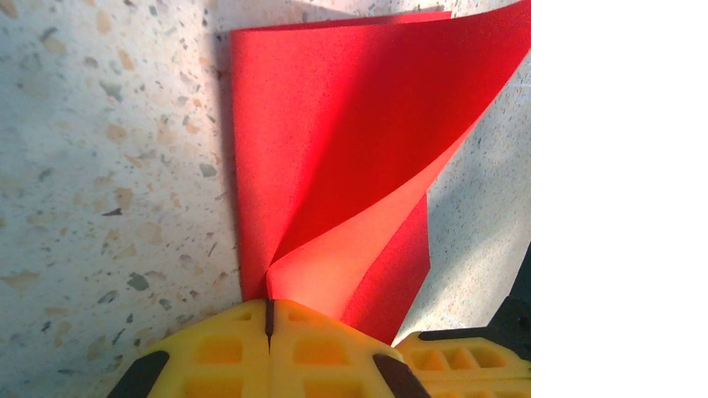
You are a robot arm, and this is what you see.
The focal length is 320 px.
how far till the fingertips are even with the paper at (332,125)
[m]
0.015 meters.
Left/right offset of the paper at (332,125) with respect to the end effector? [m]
0.016 meters right.
